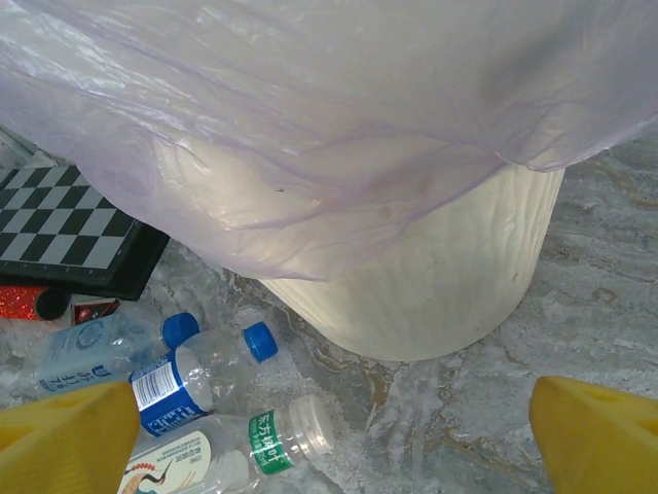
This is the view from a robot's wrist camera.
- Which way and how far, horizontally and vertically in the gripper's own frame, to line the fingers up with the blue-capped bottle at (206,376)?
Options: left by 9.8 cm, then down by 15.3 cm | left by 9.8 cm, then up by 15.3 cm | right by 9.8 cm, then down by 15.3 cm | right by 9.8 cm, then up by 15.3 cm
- left by 9.8 cm, then down by 15.3 cm
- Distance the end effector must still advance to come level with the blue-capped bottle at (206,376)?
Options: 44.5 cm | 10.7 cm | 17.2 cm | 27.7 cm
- 17.2 cm
